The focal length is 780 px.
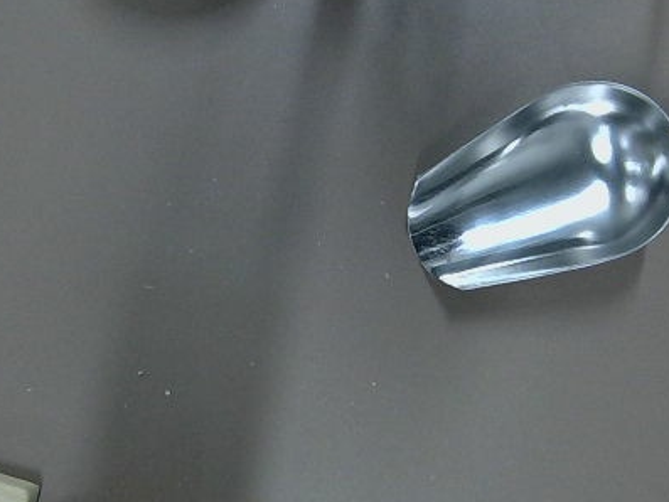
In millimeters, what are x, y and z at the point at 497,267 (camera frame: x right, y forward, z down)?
(91, 433, 9)

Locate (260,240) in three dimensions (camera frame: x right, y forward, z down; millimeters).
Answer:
(-43, 454, -6)

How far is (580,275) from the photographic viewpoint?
17.69 inches

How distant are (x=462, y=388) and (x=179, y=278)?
175 mm

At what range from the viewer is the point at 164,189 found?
459mm

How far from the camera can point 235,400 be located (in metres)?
0.441

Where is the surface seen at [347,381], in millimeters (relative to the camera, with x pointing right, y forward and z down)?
(8, 442, 75)

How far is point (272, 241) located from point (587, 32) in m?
0.225

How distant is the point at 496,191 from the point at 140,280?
209 millimetres

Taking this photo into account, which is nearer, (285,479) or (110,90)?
(285,479)

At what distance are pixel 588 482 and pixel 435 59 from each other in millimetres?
260

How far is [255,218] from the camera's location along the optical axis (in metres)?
0.456

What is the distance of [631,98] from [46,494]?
388 mm

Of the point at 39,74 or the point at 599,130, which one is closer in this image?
the point at 599,130

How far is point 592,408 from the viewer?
17.27 inches

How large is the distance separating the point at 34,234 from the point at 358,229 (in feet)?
0.622

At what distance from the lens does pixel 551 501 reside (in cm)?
43.2

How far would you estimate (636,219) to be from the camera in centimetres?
42.2

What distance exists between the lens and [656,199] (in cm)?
41.8

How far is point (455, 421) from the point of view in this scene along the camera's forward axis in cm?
43.8
